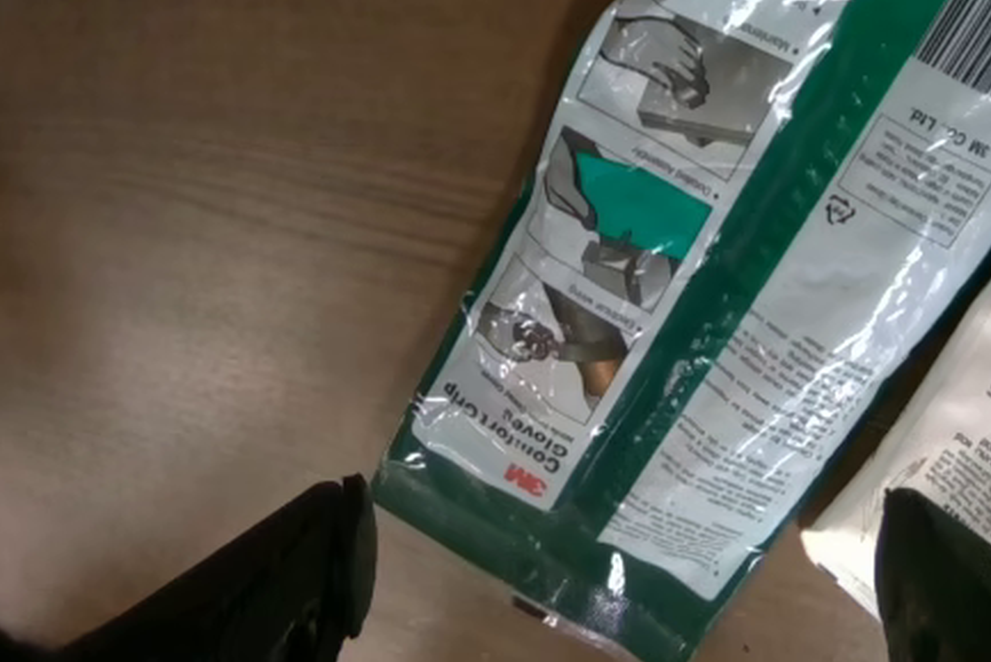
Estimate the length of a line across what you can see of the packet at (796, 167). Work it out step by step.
Physical size ≈ 12.5 cm
Edge pixels: (605, 16), (955, 292)
Size in the image = sqrt((955 - 605)^2 + (292 - 16)^2) = 446 px
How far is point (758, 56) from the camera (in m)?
0.200
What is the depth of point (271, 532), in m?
0.078
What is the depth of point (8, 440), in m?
0.405
